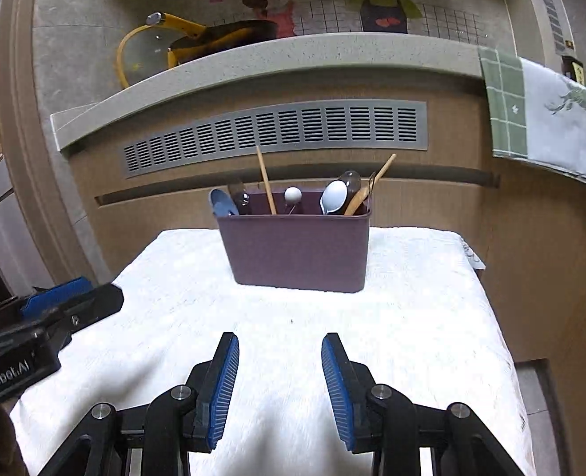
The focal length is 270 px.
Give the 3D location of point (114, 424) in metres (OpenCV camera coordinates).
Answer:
(-0.053, 0.054, 0.054)

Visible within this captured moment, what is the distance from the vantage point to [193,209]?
20.53 inches

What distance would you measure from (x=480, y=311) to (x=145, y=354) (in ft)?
1.307

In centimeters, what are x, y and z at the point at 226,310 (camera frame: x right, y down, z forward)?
(-8.2, 8.8, 32.2)

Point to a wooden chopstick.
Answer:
(265, 179)

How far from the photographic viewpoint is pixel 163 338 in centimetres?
28.4

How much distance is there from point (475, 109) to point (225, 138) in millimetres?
424

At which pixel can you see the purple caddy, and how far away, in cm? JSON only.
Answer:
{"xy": [298, 252], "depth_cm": 31.6}

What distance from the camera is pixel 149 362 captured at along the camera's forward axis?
251 millimetres

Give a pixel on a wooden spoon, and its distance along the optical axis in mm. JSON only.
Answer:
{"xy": [365, 190], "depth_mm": 316}

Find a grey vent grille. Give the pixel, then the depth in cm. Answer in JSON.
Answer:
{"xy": [281, 134], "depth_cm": 42.4}

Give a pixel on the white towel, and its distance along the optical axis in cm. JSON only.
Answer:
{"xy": [414, 324], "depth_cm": 26.7}

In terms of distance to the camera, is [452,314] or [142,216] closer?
[452,314]

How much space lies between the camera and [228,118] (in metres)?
0.423

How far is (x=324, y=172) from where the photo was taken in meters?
0.445

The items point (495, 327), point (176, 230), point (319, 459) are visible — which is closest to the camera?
point (319, 459)

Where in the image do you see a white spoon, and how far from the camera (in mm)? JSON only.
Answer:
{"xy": [332, 196], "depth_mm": 335}

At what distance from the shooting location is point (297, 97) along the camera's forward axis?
15.36 inches

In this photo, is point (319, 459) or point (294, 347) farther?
point (294, 347)

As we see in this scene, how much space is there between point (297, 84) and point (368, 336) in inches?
14.49

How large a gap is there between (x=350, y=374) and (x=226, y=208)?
28.8cm

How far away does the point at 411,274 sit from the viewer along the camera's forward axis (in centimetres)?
34.4

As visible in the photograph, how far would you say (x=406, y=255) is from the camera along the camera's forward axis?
0.382 metres
